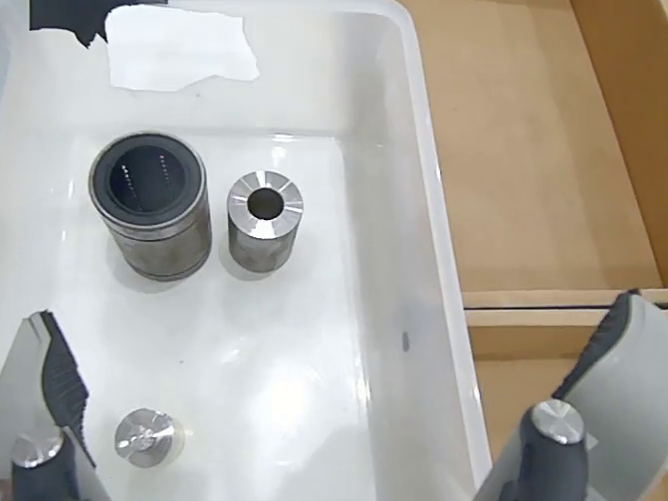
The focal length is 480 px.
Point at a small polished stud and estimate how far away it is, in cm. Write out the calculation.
Location: (143, 438)
Edges: (130, 463), (166, 414)
Apparent size = √((166 - 130)² + (463 - 414)²) = 61 px
True size ≈ 2.8 cm
Distance from the camera = focal length · true size / apparent size = 480 · 2.8 / 61 = 22.0 cm
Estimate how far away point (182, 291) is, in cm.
27.3
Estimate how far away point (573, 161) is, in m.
0.34
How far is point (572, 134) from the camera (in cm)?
35.2
